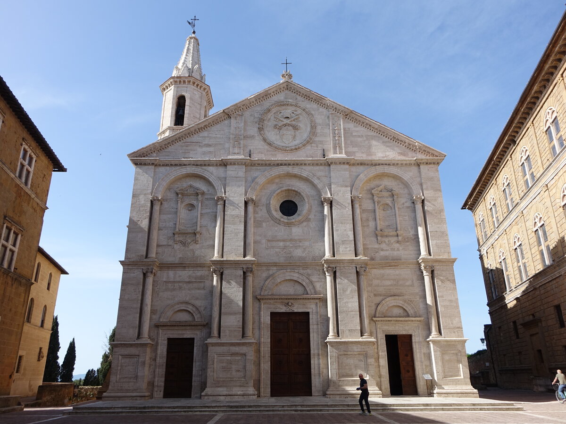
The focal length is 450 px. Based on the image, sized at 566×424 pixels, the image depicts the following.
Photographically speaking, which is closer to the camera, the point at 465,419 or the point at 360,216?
the point at 465,419

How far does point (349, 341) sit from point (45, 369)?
1423 inches

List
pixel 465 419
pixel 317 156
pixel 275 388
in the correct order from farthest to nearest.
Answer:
1. pixel 317 156
2. pixel 275 388
3. pixel 465 419

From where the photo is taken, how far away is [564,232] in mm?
23656

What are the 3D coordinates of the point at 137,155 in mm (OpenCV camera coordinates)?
(-8324, -3251, 25656)

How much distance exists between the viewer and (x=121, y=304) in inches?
885

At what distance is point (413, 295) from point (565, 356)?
9.77 m

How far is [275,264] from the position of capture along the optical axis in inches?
923

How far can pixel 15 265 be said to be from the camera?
2156 centimetres

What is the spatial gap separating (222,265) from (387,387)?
999 cm

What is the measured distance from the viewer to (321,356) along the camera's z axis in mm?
21922

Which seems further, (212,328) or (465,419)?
(212,328)

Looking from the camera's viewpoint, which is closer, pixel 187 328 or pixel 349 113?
pixel 187 328

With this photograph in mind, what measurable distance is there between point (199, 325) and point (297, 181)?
374 inches

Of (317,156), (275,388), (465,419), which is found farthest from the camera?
(317,156)

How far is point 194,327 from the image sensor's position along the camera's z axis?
2239cm

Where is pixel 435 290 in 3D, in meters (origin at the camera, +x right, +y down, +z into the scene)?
(7.79, 4.01, 22.89)

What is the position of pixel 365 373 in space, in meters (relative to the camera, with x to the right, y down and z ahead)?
(3.89, 7.65, 21.17)

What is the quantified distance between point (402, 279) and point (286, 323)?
645 cm

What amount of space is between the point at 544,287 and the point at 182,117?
87.6ft

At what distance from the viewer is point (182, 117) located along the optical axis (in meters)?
33.4

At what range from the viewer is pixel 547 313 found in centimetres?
2670

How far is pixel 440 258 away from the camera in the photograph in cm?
2314
